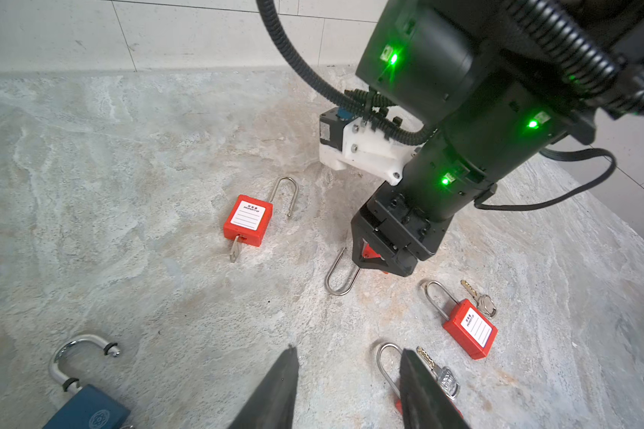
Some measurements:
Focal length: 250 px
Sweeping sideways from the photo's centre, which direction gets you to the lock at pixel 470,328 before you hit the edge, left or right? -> right
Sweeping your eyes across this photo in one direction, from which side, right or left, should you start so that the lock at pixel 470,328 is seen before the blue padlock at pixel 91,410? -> right
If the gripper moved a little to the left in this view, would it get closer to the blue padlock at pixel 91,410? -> yes
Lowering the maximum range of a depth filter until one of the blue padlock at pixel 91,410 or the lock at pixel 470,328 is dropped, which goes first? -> the lock
